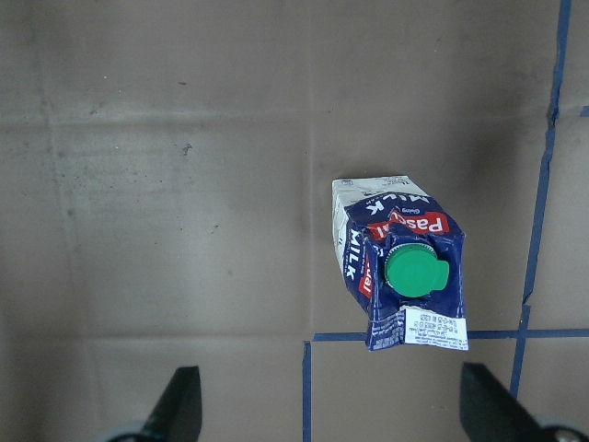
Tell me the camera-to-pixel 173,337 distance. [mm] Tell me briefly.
Looks like 461 millimeters.
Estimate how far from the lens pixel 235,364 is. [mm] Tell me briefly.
Roughly 470 millimeters from the viewpoint.
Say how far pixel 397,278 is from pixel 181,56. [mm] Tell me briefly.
I get 280 millimeters.
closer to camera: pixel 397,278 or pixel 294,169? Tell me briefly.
pixel 397,278
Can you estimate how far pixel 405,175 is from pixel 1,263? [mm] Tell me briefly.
About 420 millimeters, straight-line.
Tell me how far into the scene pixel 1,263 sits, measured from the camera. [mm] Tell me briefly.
439 millimeters.
